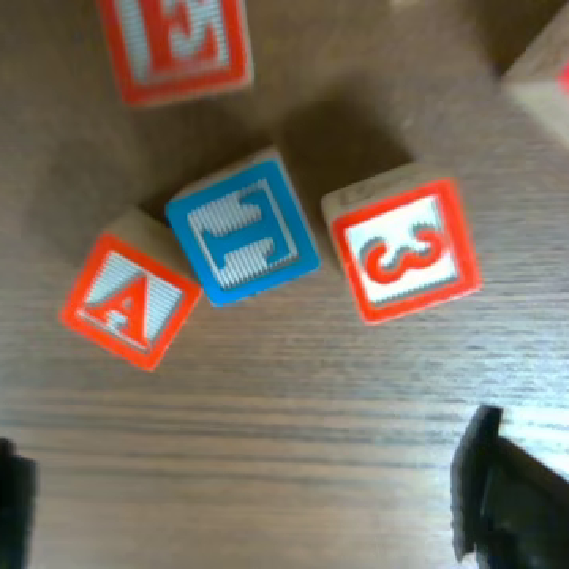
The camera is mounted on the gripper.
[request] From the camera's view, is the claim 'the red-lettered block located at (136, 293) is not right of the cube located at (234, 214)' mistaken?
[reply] no
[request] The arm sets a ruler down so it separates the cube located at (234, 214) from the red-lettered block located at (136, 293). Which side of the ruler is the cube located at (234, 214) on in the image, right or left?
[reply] right
